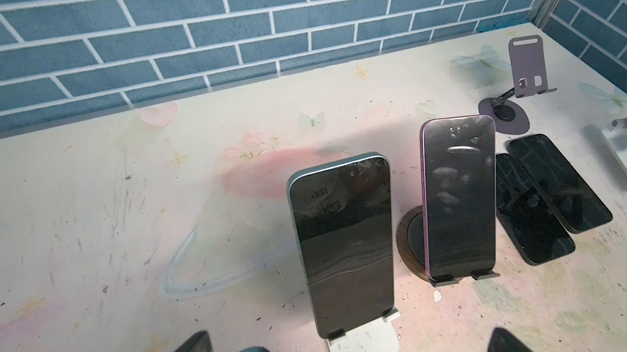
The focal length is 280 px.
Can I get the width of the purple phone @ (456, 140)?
Best guess: 7.1 cm.
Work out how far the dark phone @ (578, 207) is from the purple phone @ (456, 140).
They're about 25.2 cm apart.
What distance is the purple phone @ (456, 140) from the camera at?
Its depth is about 25.2 cm.
